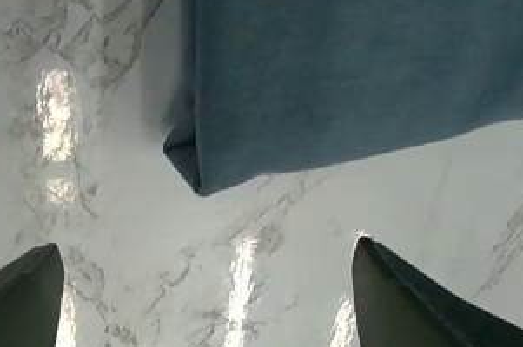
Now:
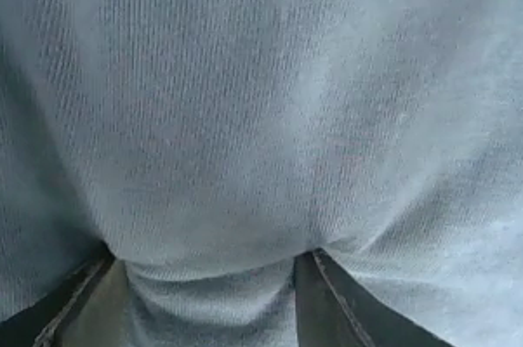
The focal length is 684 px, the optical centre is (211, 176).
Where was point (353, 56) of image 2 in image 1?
out of view
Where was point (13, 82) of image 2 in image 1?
out of view
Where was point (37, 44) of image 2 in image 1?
out of view
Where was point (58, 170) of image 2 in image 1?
out of view
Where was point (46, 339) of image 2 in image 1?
on the gripper
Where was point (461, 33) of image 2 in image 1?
out of view
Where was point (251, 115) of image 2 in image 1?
out of view
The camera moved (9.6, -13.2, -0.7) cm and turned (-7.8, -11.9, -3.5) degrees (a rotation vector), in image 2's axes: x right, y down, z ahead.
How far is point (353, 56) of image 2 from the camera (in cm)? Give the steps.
In image 1: out of view, so can't triangulate
Depth: about 11.4 cm
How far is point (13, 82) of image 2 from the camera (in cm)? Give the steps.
In image 1: out of view, so can't triangulate
Depth: about 11.0 cm
